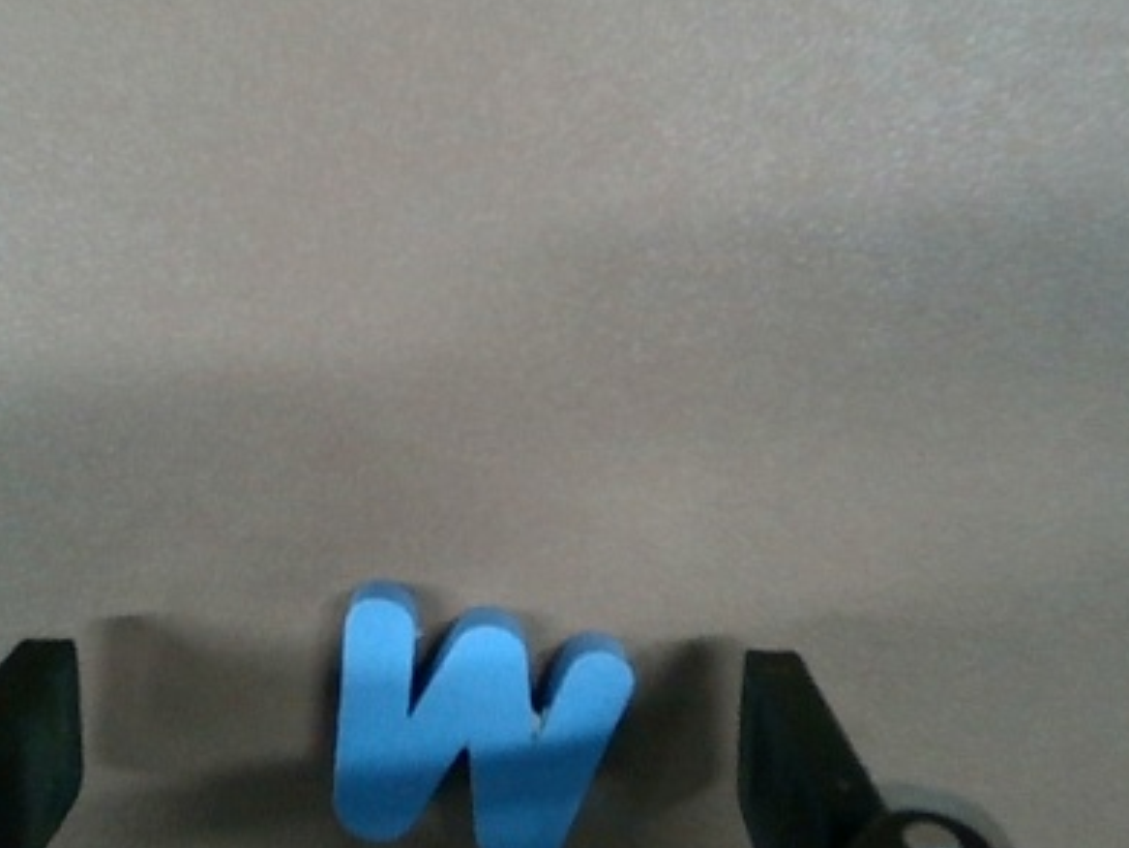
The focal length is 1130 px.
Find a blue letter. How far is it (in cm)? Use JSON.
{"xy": [535, 762], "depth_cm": 14.7}
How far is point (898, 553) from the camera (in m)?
0.155
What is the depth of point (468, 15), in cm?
15.2
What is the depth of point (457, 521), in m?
0.154
